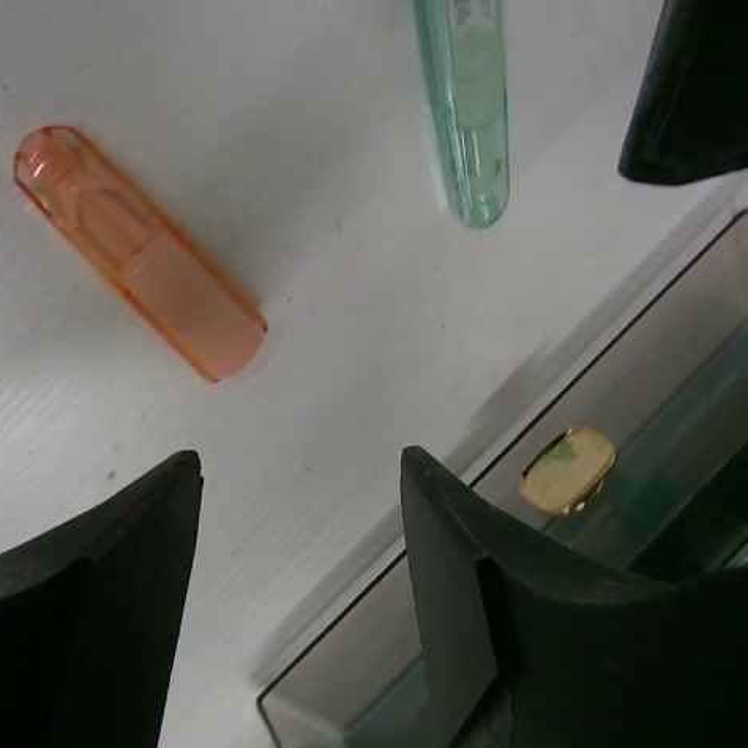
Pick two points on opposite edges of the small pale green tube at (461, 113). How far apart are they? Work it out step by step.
Physical size ≈ 2.4 cm
Edge pixels: (433, 115), (506, 110)
Apparent size = √((506 − 433)² + (115 − 110)²) = 73 px
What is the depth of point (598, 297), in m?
0.28
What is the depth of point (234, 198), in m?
0.18
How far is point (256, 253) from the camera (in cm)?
19.5
